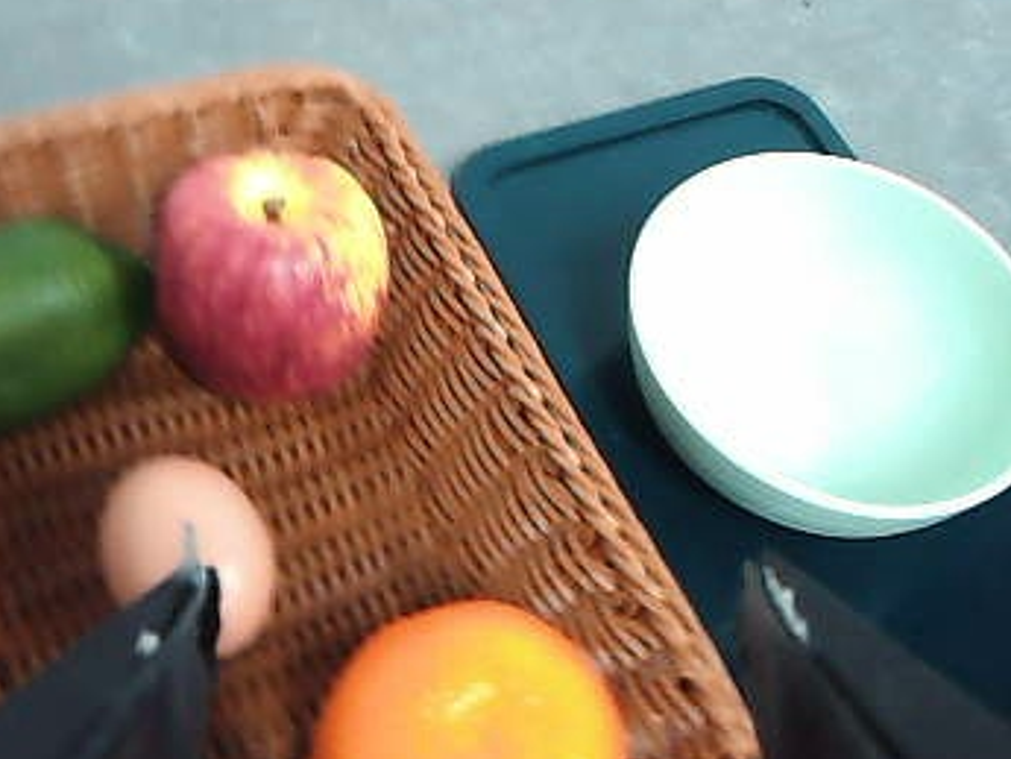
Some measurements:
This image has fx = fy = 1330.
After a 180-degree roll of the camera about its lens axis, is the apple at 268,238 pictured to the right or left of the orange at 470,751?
right

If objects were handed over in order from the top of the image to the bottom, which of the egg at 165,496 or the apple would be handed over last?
the egg

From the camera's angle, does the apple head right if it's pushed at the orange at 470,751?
yes

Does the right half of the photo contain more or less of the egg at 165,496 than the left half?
less

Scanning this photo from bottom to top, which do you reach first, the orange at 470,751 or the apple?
the orange

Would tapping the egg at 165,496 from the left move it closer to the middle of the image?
yes

